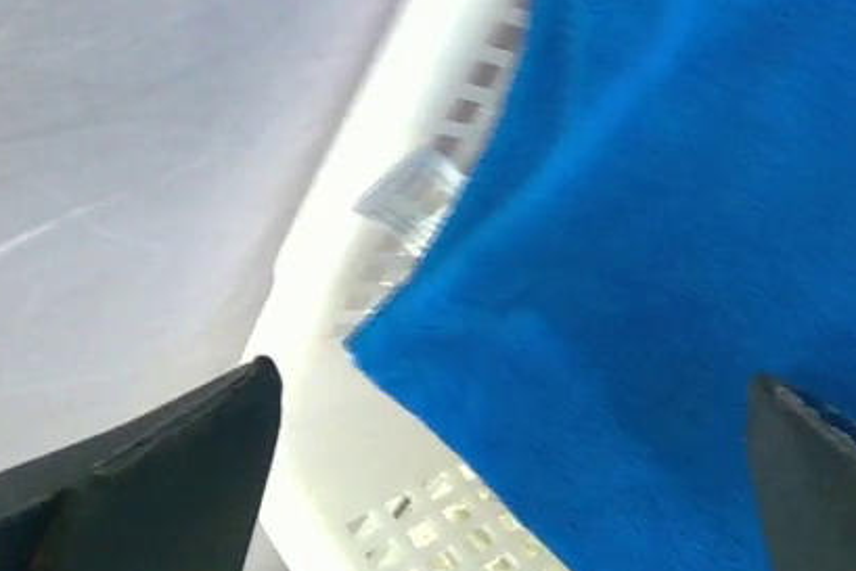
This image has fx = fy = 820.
Prompt: Along the tool's pointing axis, how far past the tip is the towel at <813, 178>? Reply in plain English.
Response: Only counting the approach direction, the towel at <813, 178> is forward of the fingertip plane by 0.031 metres.

Prompt: Does the end effector need a leftward or rightward shift to align with the towel at <813, 178>? Reply in plain English.
Response: Relative to my fingers, the towel at <813, 178> is on my right.

